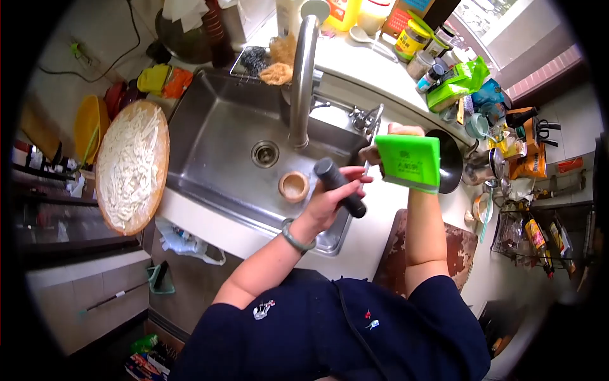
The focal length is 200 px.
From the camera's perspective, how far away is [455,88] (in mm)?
374

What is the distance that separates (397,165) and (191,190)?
71.8 centimetres

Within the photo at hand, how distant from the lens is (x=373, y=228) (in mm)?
517

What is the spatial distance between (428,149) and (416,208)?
0.16 meters

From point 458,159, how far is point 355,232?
0.41 m

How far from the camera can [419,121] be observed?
0.55m

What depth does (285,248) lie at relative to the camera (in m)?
0.32

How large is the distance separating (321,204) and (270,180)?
1.552 feet

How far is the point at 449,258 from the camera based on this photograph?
48.9cm

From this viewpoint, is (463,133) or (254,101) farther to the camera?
(254,101)

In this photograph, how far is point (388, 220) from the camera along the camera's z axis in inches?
20.66

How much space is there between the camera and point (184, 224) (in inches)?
19.51

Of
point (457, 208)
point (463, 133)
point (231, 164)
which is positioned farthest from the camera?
point (231, 164)

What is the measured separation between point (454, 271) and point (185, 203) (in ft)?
2.97

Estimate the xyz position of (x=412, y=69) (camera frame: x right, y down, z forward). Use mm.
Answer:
(317, -353, 472)

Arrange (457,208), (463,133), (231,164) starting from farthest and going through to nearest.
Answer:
(231,164), (457,208), (463,133)

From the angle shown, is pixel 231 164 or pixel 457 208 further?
pixel 231 164

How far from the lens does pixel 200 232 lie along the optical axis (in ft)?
1.62

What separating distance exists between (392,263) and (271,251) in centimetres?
33.3

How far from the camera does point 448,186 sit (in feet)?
1.58

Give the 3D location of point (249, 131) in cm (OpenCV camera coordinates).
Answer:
(-25.0, -21.2, 75.0)

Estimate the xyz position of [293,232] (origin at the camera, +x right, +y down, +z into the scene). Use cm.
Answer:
(-2.8, 8.1, 32.0)
